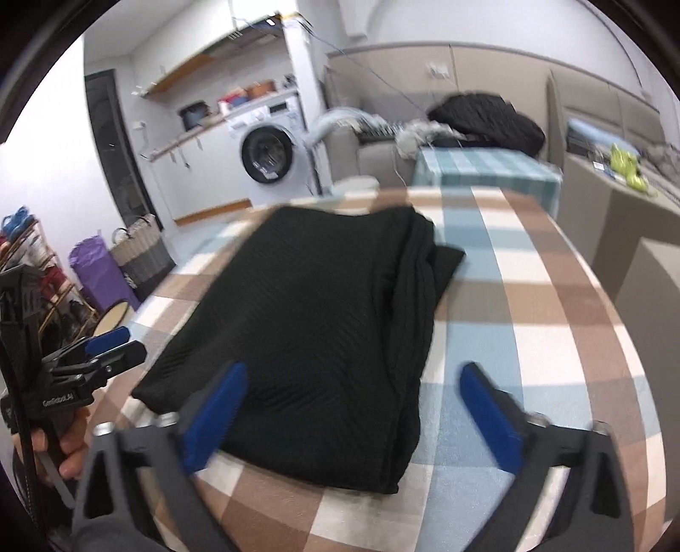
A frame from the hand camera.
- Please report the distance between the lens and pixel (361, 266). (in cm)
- Estimated at 27.4 cm.
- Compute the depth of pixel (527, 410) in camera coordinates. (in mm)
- 154 mm or so.
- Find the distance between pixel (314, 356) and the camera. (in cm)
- It's 20.1 cm away.
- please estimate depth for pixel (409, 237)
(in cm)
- About 30.7 cm.
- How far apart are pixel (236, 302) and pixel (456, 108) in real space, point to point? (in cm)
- Approximately 189.0 cm.
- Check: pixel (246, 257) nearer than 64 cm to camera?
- Yes
